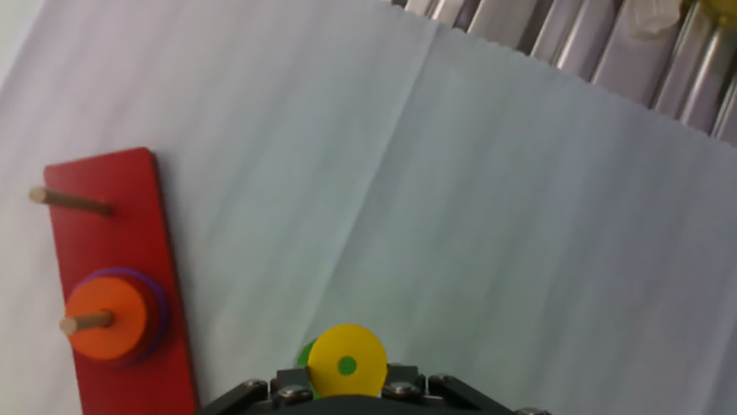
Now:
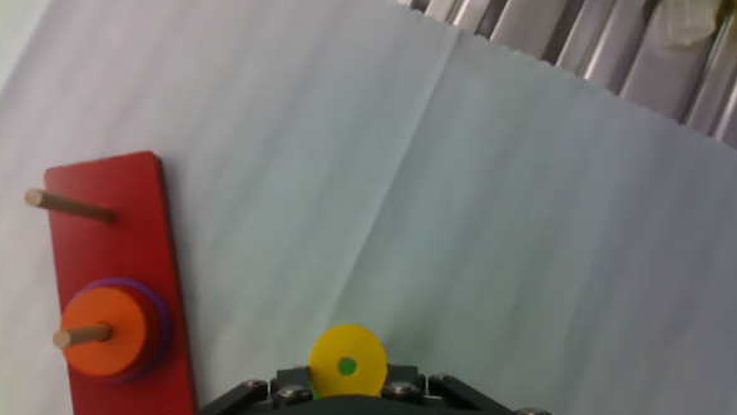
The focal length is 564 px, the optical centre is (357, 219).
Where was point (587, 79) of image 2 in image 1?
[560, 68]
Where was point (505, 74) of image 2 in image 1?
[482, 65]
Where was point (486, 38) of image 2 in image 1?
[464, 31]
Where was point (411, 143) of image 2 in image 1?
[394, 133]
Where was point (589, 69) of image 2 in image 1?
[562, 58]
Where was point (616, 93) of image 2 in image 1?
[587, 80]
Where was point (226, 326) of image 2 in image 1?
[222, 311]
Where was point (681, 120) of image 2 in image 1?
[650, 105]
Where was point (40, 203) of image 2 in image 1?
[43, 200]
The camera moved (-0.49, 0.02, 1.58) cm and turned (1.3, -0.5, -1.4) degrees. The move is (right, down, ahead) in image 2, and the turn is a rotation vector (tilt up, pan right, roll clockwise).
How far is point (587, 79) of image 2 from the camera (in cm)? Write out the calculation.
Same point in image 1: (560, 68)
Lens distortion: small
Without the rotation = (560, 68) rotated by (-1.3, 0.5, 1.4) degrees = (568, 86)
Disparity in x = 568 - 587 = -19 px
Pixels from centre = 568 - 357 = 211 px
Depth = (focal length * move right - pixels from centre * move ahead) / disparity = (564 * (-0.49) - 211 * 1.58) / (-19) = (-276.36 - 333.38) / (-19) = -609.74 / (-19) = 32.1 cm
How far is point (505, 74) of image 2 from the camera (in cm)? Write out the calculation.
Same point in image 1: (482, 65)
Lens distortion: small
Without the rotation = (482, 65) rotated by (-1.3, 0.5, 1.4) degrees = (490, 82)
Disparity in x = 490 - 505 = -15 px
Pixels from centre = 490 - 357 = 133 px
Depth = (focal length * move right - pixels from centre * move ahead) / disparity = (564 * (-0.49) - 133 * 1.58) / (-15) = (-276.36 - 210.14) / (-15) = -486.5 / (-15) = 32.4 cm
